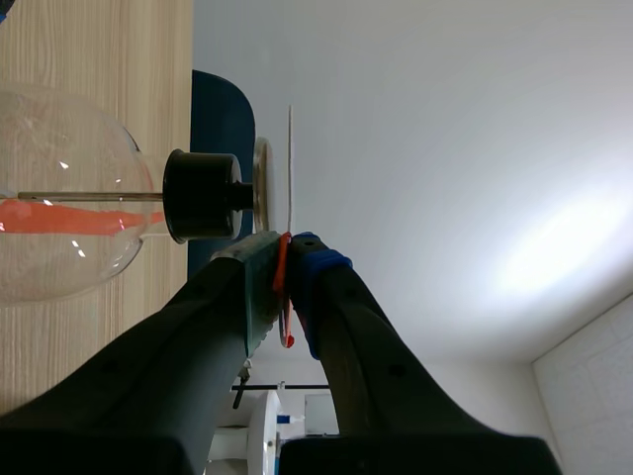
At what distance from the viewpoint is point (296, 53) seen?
3.071 ft

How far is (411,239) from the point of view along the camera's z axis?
150.5cm

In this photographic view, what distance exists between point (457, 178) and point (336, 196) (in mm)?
399

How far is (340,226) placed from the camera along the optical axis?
1.447m

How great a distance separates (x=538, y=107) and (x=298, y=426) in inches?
83.46

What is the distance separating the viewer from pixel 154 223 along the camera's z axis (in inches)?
6.25

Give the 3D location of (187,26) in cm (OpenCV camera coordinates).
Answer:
(-19.1, -29.6, 54.3)

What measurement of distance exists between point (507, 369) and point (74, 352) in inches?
107.82

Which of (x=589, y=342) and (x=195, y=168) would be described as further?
(x=589, y=342)

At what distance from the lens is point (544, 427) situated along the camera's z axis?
2.314 m

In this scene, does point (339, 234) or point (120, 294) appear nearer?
point (120, 294)

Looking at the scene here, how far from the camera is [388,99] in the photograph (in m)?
1.034

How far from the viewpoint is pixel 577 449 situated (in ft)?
6.908

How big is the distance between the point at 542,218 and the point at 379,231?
596 mm

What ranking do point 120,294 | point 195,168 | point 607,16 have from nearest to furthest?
point 195,168, point 120,294, point 607,16

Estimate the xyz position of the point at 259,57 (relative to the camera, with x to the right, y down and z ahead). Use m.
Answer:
(-0.154, -0.434, 0.942)

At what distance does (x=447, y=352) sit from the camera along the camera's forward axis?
7.790 ft

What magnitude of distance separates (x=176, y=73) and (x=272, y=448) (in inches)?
86.65

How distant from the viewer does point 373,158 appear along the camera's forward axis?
1.193 meters

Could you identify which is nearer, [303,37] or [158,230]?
[158,230]

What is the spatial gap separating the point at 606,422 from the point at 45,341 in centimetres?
247.9

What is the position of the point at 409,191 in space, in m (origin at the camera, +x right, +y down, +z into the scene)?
(0.293, -0.147, 1.303)

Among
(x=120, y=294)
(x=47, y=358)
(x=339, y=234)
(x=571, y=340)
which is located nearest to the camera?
(x=47, y=358)
